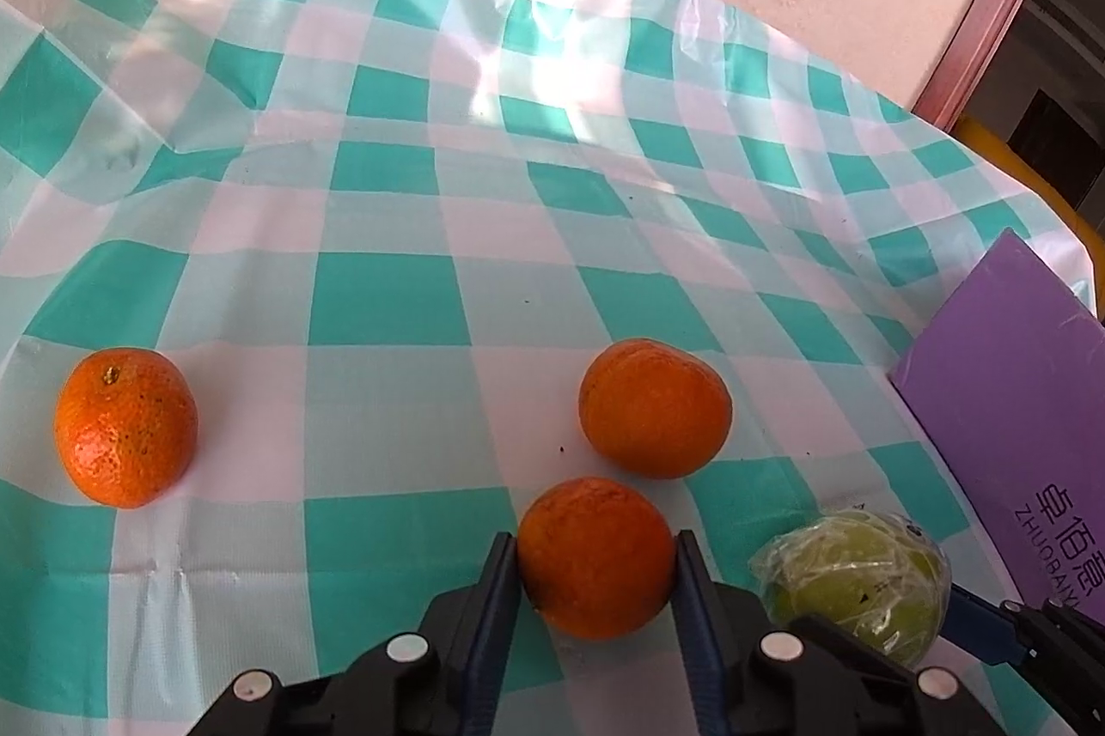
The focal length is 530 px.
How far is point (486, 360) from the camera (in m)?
0.178
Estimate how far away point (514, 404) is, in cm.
16.8
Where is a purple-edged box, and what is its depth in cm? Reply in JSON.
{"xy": [1046, 394], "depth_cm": 18.8}
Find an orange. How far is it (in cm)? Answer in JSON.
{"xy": [597, 550], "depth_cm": 10.5}
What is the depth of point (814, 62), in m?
0.459
